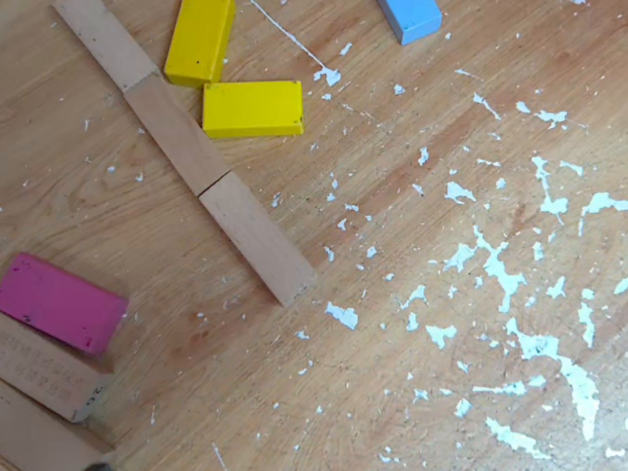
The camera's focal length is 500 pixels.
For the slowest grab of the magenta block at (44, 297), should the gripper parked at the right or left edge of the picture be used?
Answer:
Right
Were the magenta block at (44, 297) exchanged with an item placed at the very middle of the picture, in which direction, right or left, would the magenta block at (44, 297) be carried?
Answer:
Right
